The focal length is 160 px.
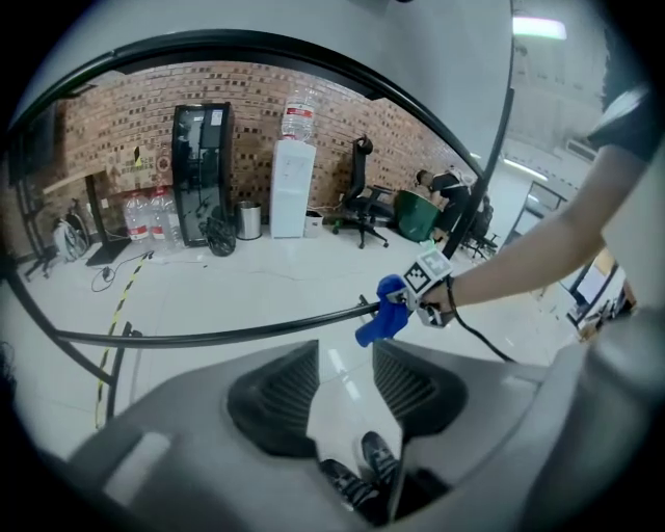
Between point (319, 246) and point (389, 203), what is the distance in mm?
1337

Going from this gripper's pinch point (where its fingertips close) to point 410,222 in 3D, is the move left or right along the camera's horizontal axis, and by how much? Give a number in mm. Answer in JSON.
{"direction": "right", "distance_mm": 925}

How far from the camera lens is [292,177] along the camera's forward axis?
1124 millimetres

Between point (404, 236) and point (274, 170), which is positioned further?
point (404, 236)

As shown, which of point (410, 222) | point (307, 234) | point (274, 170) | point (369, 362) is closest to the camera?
point (369, 362)

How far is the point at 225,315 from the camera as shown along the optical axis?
66.1 cm

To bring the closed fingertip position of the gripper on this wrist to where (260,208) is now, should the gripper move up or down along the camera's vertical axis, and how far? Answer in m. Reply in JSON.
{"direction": "up", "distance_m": 0.559}

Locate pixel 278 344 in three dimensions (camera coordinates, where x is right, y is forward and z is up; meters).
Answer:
(-0.275, 0.632, -0.343)

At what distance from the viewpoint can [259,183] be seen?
133.0 cm

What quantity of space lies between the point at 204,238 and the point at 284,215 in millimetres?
680

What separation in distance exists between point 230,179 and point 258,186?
275mm

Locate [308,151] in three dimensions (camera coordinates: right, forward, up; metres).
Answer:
(-0.257, 1.055, 0.903)

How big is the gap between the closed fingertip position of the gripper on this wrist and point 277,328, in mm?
253

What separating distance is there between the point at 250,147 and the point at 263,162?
0.185 meters

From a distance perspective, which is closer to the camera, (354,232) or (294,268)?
(294,268)

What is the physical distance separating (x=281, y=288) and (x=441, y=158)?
304.1 cm

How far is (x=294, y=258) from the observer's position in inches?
46.65

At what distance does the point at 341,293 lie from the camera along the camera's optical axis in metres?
0.987

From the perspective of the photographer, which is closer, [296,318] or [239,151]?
[296,318]

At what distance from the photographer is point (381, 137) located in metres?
1.490

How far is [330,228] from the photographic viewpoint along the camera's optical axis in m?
1.842

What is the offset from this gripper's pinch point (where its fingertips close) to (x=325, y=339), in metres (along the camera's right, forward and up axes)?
(-0.081, 0.600, -0.291)

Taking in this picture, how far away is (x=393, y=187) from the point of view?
1992 mm

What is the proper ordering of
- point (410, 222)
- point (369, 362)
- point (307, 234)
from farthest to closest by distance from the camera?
point (410, 222), point (307, 234), point (369, 362)

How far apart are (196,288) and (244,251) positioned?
45.7 cm

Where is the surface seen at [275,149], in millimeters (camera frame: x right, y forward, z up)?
(-511, 1017, 925)

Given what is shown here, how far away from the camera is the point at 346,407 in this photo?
474 millimetres
